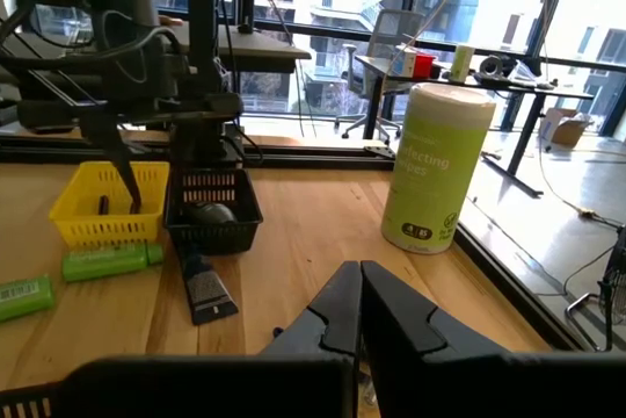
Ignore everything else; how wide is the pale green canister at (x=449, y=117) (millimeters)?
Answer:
96 mm
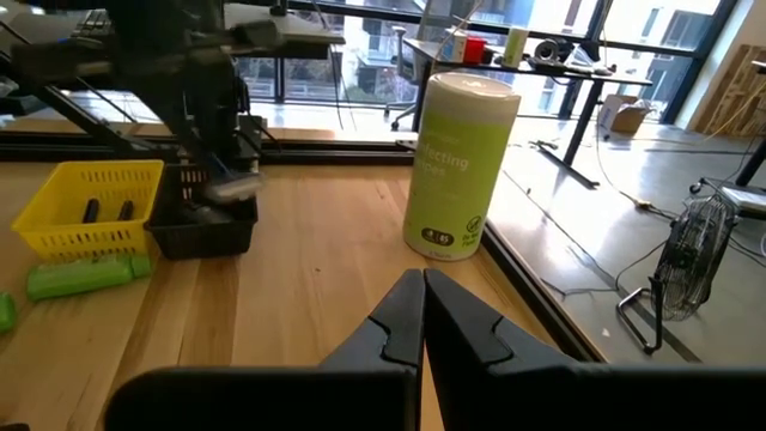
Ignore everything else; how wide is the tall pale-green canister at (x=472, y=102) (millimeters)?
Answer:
98 mm
